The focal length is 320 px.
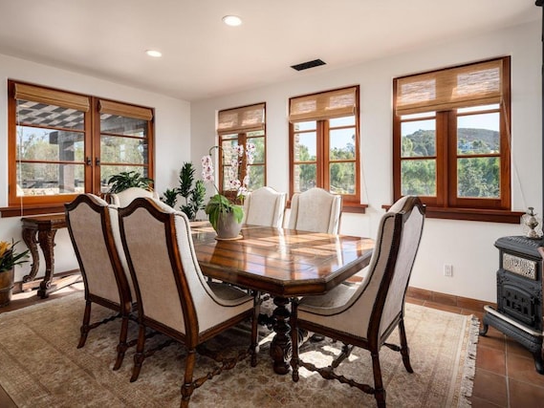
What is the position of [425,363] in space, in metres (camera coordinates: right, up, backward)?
(0.99, -1.02, -2.05)

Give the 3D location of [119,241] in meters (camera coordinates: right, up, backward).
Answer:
(-0.97, -0.24, -2.10)

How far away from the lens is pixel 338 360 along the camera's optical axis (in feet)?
5.99

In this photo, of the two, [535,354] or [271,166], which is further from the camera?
[271,166]

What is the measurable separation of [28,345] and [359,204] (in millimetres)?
3281

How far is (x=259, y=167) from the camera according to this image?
15.8ft

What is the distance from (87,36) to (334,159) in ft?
9.43

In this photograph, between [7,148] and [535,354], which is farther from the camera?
[7,148]

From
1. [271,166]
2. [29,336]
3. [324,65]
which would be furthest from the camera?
[271,166]

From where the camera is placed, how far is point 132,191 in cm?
360

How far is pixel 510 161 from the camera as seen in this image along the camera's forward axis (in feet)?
9.41

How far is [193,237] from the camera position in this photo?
2749mm

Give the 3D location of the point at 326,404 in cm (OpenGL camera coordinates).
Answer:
(29, -105, -169)

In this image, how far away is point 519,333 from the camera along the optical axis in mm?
2130

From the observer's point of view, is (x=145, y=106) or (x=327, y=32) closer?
(x=327, y=32)

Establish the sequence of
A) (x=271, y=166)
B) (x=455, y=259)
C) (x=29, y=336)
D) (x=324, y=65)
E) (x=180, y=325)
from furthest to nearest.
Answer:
1. (x=271, y=166)
2. (x=324, y=65)
3. (x=455, y=259)
4. (x=29, y=336)
5. (x=180, y=325)

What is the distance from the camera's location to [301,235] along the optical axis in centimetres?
275

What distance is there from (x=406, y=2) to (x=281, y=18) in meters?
0.99

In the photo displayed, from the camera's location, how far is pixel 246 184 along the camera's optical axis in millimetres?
2466

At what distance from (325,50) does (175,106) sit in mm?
2966

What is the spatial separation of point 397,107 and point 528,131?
3.94 ft

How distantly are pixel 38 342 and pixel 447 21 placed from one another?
163 inches

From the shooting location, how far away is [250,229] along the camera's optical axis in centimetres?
309
